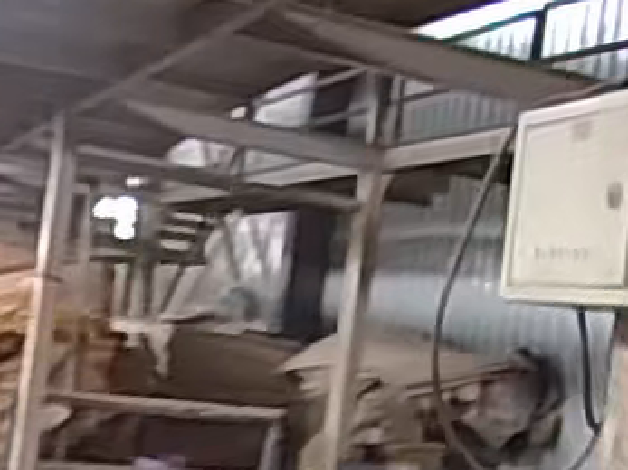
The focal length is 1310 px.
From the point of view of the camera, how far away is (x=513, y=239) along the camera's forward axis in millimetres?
2000

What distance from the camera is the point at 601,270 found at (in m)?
1.752

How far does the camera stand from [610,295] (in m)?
1.736

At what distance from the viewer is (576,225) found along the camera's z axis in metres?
1.832

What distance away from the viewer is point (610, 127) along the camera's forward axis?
1773 millimetres

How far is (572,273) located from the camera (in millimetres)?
1821

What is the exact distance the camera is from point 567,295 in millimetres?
1852

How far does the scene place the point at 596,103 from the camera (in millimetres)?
1841

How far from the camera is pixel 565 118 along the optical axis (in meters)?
1.912
